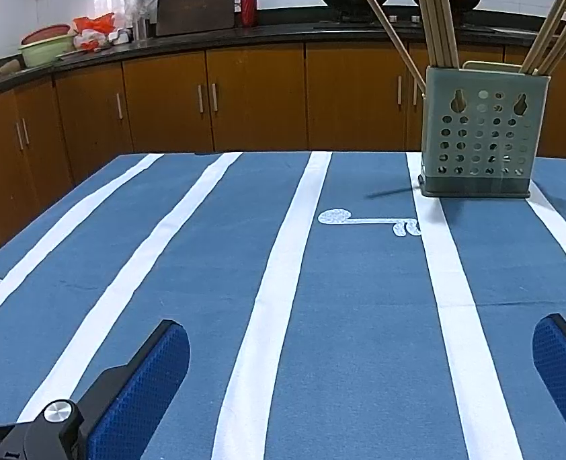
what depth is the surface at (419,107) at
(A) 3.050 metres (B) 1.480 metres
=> B
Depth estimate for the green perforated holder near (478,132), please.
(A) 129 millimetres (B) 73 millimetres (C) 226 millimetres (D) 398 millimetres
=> D
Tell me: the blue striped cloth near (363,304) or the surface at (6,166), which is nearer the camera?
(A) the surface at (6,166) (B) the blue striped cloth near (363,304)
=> B
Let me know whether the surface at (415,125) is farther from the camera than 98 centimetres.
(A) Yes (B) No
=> A
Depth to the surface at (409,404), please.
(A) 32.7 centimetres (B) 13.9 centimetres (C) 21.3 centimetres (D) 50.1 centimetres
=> C
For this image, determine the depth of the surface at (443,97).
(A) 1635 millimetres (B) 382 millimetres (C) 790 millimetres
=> B
